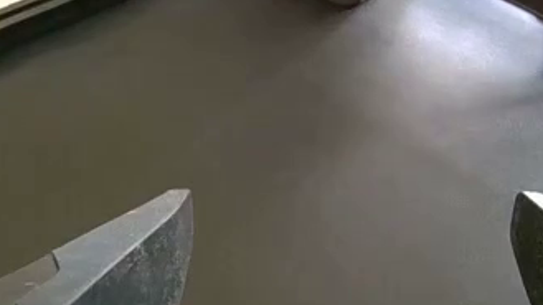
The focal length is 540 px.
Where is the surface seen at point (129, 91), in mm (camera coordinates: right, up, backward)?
(-93, 41, -358)

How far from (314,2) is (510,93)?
0.189m

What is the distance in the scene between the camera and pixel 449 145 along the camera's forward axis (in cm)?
37.7

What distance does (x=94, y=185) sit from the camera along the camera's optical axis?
30.3 cm

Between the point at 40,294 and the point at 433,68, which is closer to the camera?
the point at 40,294

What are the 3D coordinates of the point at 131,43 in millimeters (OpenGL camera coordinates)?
(-101, 80, -392)

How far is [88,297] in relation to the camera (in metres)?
0.071

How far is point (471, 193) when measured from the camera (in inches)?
13.70

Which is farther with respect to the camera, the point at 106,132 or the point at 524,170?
the point at 524,170

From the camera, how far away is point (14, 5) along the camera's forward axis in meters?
0.370

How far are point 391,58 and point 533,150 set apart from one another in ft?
0.436

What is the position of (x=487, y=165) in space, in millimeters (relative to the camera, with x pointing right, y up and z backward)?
(153, -9, -369)

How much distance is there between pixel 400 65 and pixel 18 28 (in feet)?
0.936

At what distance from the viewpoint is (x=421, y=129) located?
38.3 cm

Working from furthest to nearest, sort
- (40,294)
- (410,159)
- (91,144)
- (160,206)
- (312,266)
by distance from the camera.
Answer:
(410,159) → (91,144) → (312,266) → (160,206) → (40,294)

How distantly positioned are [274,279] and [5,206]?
14.4 cm

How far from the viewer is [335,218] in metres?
0.315

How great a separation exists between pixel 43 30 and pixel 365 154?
24.0cm

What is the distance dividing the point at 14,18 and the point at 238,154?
0.178 meters

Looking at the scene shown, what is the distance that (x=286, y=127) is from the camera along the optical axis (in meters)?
0.360

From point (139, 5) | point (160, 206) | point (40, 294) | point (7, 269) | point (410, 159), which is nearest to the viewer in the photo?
point (40, 294)

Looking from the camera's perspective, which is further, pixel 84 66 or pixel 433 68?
pixel 433 68

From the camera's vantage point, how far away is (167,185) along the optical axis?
1.021ft
